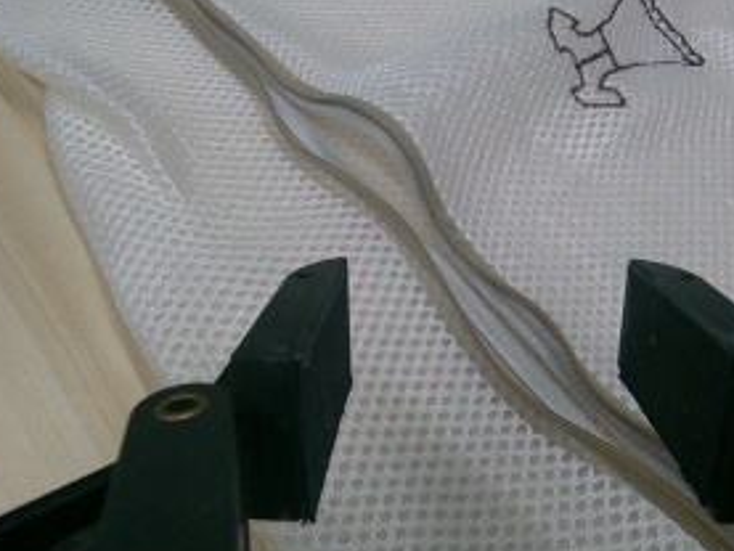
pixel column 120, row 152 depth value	18.8 cm.
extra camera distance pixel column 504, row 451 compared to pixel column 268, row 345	6.8 cm.
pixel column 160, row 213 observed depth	17.8 cm.
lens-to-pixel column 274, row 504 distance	7.7 cm.
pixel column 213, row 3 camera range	22.2 cm.
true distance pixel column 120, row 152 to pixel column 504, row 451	14.5 cm.
